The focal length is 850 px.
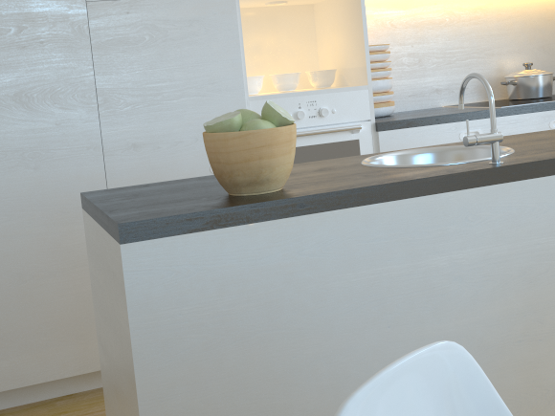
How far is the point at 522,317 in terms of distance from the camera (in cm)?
196

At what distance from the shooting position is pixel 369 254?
181 centimetres

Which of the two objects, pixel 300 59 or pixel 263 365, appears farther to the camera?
pixel 300 59

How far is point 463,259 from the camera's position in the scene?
1.89 metres

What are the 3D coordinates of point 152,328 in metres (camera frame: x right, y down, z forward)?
(-0.24, 0.23, 1.67)

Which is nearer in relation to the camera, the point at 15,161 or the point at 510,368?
the point at 510,368

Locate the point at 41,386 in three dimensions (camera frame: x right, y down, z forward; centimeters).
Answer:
(-93, 70, 350)

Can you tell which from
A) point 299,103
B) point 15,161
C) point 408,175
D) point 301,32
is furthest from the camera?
point 301,32

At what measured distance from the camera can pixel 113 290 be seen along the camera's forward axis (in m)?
1.81

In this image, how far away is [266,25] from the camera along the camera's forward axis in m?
4.14

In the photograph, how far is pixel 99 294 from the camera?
2.06 meters

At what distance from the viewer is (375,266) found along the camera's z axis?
1816mm

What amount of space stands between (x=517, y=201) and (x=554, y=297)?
259mm

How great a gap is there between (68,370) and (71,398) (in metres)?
0.13

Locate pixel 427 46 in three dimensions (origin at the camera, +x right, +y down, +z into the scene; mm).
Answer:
(802, -866, 4451)

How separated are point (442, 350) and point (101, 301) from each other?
126cm

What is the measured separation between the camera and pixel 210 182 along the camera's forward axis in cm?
214

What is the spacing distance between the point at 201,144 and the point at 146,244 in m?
1.89

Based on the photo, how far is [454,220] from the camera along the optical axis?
1.87 meters

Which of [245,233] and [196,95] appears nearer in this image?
[245,233]

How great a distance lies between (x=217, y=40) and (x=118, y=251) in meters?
1.97

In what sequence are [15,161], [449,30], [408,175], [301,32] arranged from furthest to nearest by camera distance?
1. [449,30]
2. [301,32]
3. [15,161]
4. [408,175]

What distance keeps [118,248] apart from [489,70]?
3.39 m
